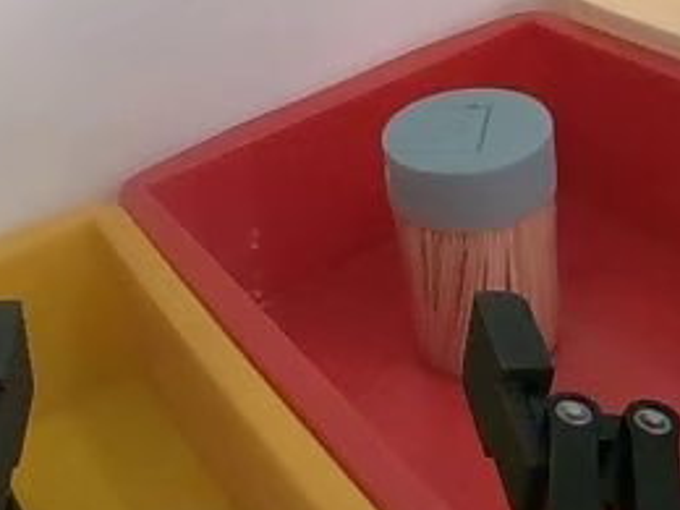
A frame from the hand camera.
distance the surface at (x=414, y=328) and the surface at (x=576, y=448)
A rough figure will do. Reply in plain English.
Looks like 21 cm.
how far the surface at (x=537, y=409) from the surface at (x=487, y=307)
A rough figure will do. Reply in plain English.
I'd say 2 cm.
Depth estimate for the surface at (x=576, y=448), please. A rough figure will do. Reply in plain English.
I'd say 15 cm.
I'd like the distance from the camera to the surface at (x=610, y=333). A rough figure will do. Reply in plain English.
I'd estimate 36 cm.
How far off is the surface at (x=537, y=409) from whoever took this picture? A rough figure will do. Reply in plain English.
I'd say 16 cm.
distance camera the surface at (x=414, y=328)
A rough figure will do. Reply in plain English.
The surface at (x=414, y=328) sits about 36 cm away.
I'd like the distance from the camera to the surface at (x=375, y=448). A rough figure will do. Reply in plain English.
Somewhere near 24 cm.
